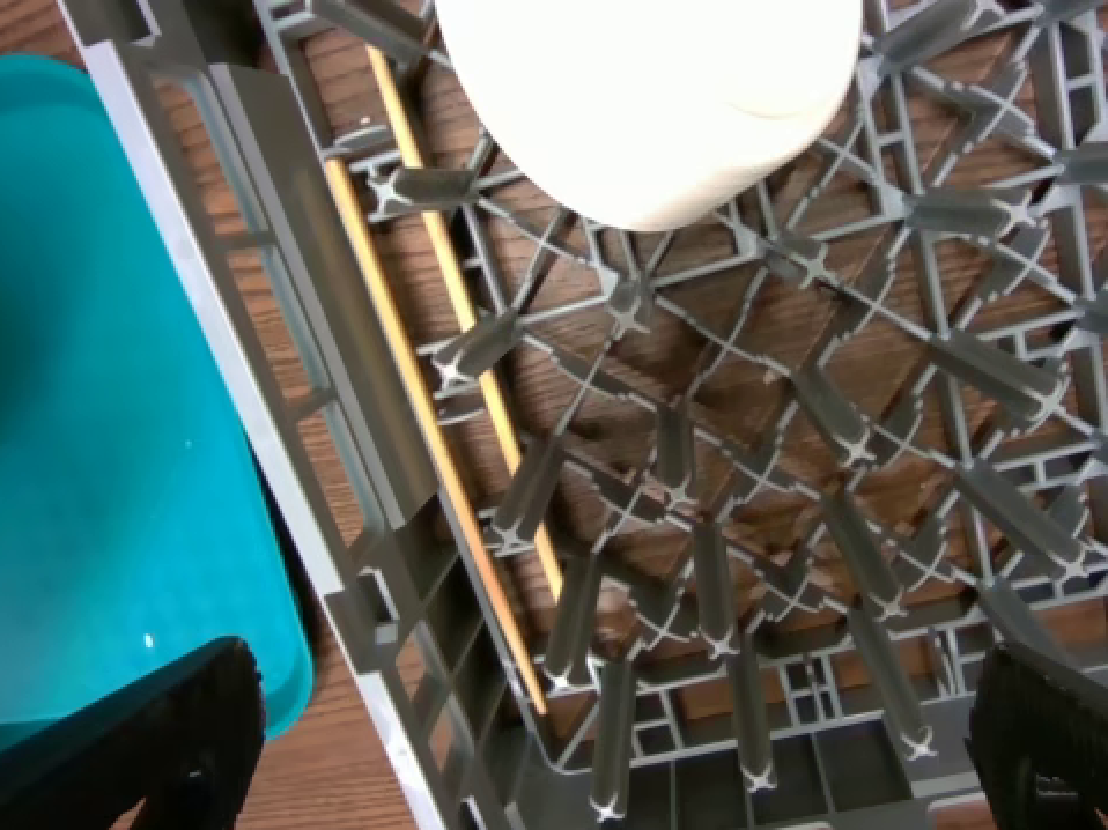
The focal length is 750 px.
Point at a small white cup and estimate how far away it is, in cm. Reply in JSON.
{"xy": [651, 100], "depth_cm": 17.2}
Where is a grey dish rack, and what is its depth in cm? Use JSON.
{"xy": [836, 754], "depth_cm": 31.8}
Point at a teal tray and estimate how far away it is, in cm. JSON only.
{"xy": [79, 542], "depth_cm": 34.5}
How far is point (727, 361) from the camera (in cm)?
29.7
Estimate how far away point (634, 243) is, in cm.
28.0
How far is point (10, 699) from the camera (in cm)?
37.5
